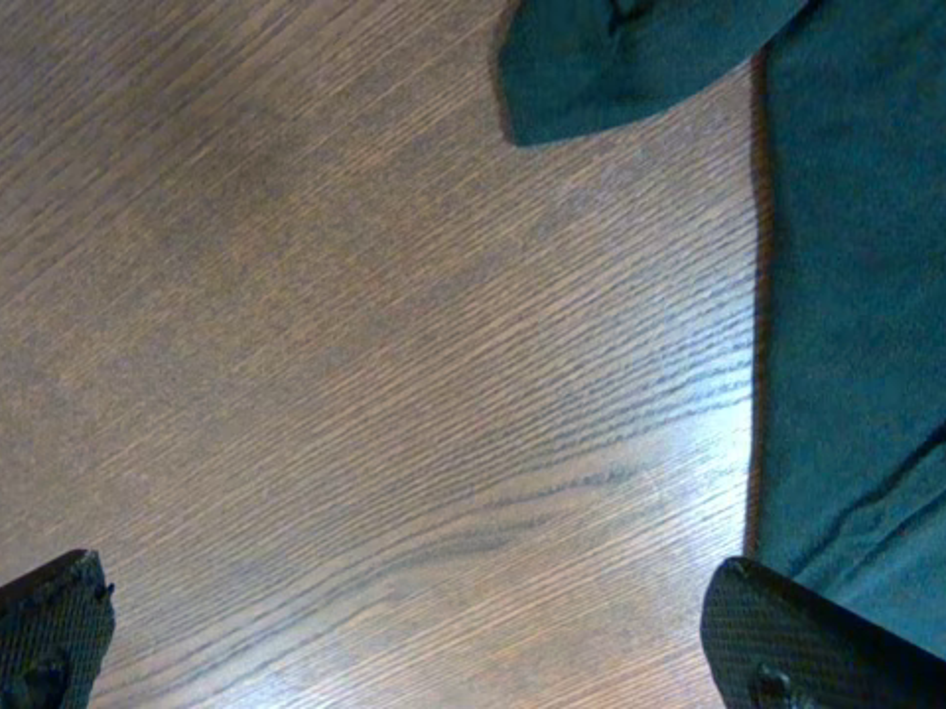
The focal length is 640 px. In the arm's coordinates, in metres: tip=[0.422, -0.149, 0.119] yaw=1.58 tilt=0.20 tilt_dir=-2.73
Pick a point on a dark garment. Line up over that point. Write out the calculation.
Dark garment: at (899, 524)
Spot straight below the gripper: (438, 366)
Gap right in the picture ≈ 0.159 m
Gap up in the picture ≈ -0.051 m
Picture right, in the arm's axes = (cos(yaw), sin(yaw)) = (cos(1.58), sin(1.58)) = (-0.009, 1.000)
Picture up, in the arm's axes = (-sin(yaw), cos(yaw)) = (-1.000, -0.009)
Move = gap right * picture right + gap up * picture up = 0.159 * (-0.009, 1.000) + (-0.051) * (-1.000, -0.009) = (0.050, 0.159) m
Target = tip + move = (0.422, -0.149) + (0.050, 0.159) = (0.472, 0.010) m
Distance to move = sqrt(0.050^2 + 0.159^2) = 0.167 m
Lined up before the move (within 0.02 m)? 0.167 >= 0.02, so no
